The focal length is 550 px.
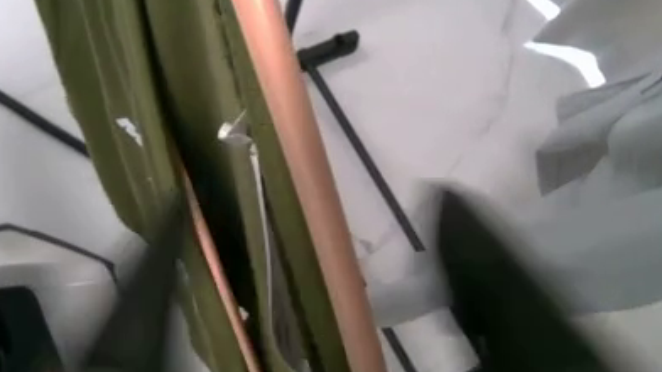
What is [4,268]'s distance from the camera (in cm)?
66.7

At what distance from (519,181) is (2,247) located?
994 mm

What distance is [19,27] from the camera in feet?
3.35

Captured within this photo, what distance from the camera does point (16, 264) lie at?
2.211 feet

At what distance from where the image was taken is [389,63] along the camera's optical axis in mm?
1222

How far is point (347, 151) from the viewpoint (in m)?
1.12

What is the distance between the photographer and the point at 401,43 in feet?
4.10

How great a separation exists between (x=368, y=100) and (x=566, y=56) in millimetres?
504

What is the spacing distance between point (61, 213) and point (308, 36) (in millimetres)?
629

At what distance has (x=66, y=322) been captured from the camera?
669 mm

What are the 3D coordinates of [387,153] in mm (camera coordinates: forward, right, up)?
(1150, 114, 68)

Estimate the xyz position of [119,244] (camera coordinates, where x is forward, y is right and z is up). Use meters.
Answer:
(0.958, -0.388, -0.106)

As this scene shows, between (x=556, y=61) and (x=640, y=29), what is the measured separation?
7.35 inches

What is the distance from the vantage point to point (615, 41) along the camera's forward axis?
1248 millimetres

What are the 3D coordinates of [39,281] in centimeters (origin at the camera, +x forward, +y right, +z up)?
(67.5, -38.5, -12.5)

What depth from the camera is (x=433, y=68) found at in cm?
124.8
